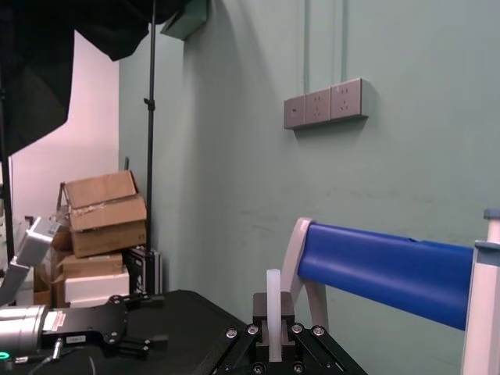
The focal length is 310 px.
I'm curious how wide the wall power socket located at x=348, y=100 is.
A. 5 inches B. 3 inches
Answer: B
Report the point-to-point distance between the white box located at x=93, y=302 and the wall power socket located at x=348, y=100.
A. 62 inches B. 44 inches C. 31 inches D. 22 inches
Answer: A
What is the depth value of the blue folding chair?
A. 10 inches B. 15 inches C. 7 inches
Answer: A
